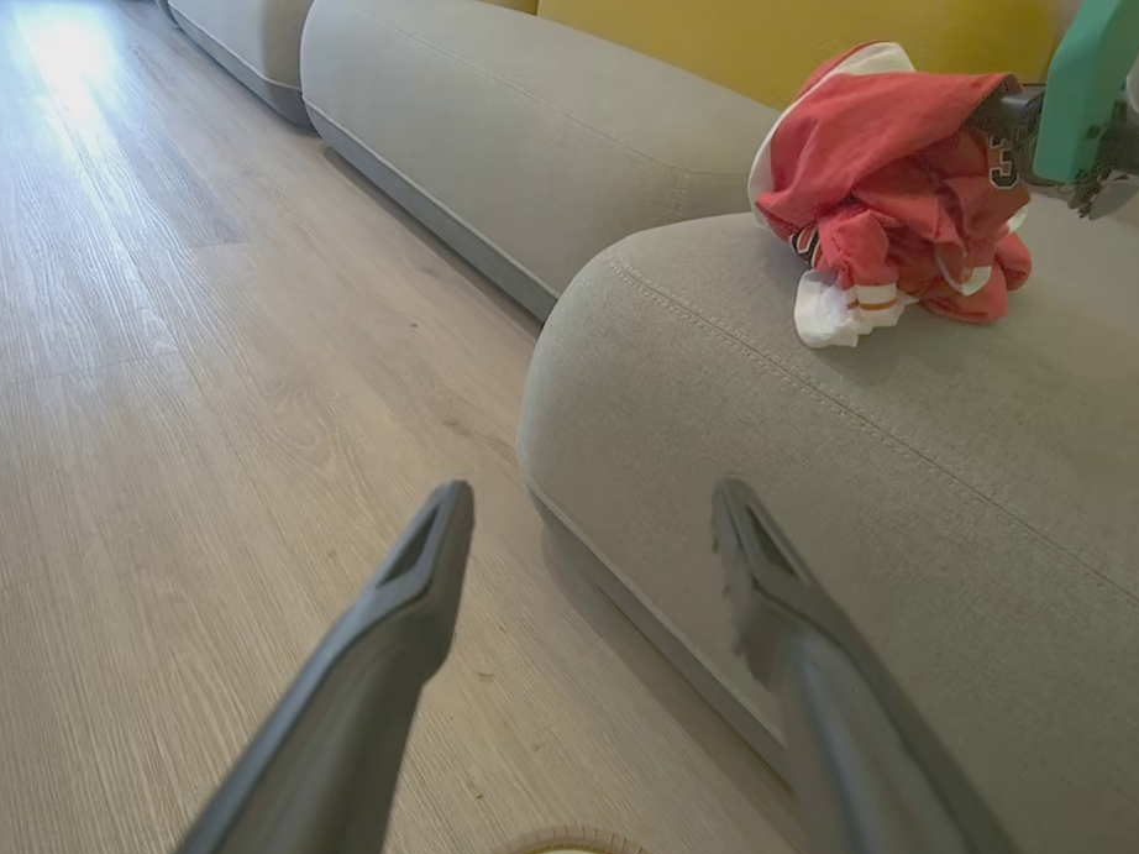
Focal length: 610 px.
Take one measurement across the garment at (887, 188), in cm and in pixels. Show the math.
True size ≈ 16.8 cm
Endpoints: (873, 45), (900, 314)
Size in pixels = √((900 - 873)² + (314 - 45)²) = 270 px
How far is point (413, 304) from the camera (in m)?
0.998
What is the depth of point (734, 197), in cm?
74.7
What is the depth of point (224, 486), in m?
0.634
